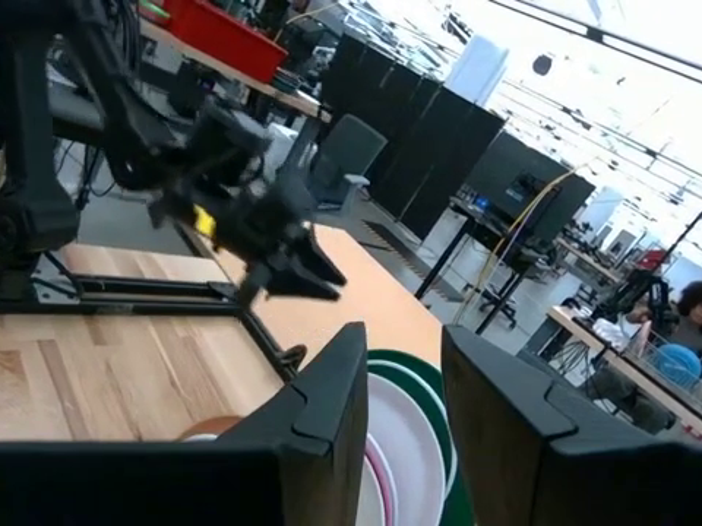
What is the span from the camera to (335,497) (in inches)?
2.42

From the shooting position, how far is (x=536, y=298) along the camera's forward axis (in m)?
4.636

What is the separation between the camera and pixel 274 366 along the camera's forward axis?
0.818 meters

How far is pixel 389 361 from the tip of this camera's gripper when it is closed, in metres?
0.467

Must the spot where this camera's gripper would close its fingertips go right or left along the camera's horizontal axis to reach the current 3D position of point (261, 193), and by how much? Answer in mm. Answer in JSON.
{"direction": "left", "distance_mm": 106}

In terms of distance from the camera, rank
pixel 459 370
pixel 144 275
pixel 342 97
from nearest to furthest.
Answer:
1. pixel 459 370
2. pixel 144 275
3. pixel 342 97

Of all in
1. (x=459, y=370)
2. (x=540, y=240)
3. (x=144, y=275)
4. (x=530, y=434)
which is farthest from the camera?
(x=540, y=240)

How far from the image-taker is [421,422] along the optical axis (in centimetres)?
52.7

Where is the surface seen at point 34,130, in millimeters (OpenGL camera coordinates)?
(-377, 157, -568)

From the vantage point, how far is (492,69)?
5.166 metres

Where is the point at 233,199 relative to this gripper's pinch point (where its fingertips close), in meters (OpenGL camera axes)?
(-0.135, 0.085, -0.384)

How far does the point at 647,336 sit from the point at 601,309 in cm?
46.7

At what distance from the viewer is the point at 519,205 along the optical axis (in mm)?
2761

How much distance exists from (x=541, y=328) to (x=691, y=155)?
10.782 ft

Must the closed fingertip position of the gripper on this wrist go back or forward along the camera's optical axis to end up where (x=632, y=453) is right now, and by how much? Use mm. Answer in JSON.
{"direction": "back", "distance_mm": 66}

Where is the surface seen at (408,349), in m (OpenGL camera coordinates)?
(0.147, -0.221, -1.192)

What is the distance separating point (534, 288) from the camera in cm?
464.0

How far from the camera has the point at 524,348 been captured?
8.688 ft

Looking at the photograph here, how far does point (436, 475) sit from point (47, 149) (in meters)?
0.596

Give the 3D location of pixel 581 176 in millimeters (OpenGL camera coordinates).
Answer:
(1318, 496, -2656)

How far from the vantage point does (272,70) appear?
2.531m

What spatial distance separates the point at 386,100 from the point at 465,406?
5725 millimetres

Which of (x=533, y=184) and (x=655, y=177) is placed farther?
(x=655, y=177)

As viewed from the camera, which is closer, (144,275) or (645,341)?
(144,275)

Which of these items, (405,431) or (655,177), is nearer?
(405,431)

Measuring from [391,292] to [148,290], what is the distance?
2.695 ft

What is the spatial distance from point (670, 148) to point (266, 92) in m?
4.142
